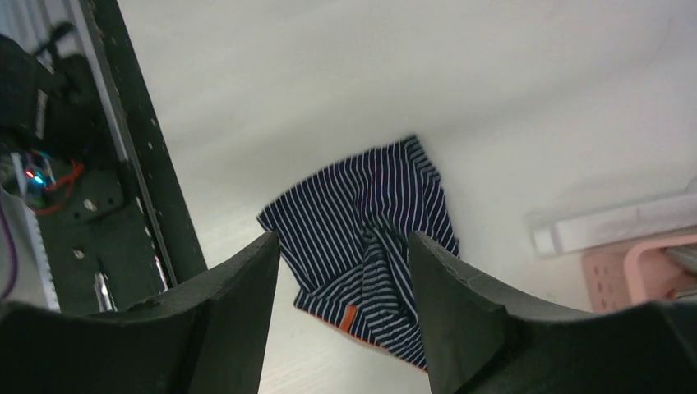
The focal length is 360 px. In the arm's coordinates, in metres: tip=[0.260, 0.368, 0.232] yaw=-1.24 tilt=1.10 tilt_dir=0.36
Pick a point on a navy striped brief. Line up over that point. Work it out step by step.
Navy striped brief: pixel (344, 217)
Where the gripper would land: (357, 258)
Offset right in the picture ≈ -0.013 m
Offset up in the picture ≈ 0.040 m
Picture right, in the arm's axes = (cos(yaw), sin(yaw)) = (cos(-1.24), sin(-1.24)) = (0.325, -0.946)
Picture up, in the arm's axes = (-sin(yaw), cos(yaw)) = (0.946, 0.325)
Move = offset right * picture right + offset up * picture up = -0.013 * (0.325, -0.946) + 0.040 * (0.946, 0.325) = (0.034, 0.025) m
New position = tip + move = (0.260, 0.368) + (0.034, 0.025) = (0.294, 0.393) m
Length of the move = sqrt(0.034^2 + 0.025^2) = 0.042 m
Lined up before moving (within 0.02 m)? 0.042 >= 0.02, so no
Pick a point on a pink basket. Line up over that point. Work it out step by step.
Pink basket: pixel (632, 274)
Where the gripper would land: (357, 258)
Offset right in the picture ≈ 0.203 m
Offset up in the picture ≈ -0.015 m
Picture right, in the arm's axes = (cos(yaw), sin(yaw)) = (cos(-1.24), sin(-1.24)) = (0.325, -0.946)
Picture up, in the arm's axes = (-sin(yaw), cos(yaw)) = (0.946, 0.325)
Move = offset right * picture right + offset up * picture up = 0.203 * (0.325, -0.946) + (-0.015) * (0.946, 0.325) = (0.052, -0.197) m
New position = tip + move = (0.260, 0.368) + (0.052, -0.197) = (0.312, 0.171) m
Length of the move = sqrt(0.052^2 + (-0.197)^2) = 0.204 m
Lined up before moving (within 0.02 m)? 0.204 >= 0.02, so no
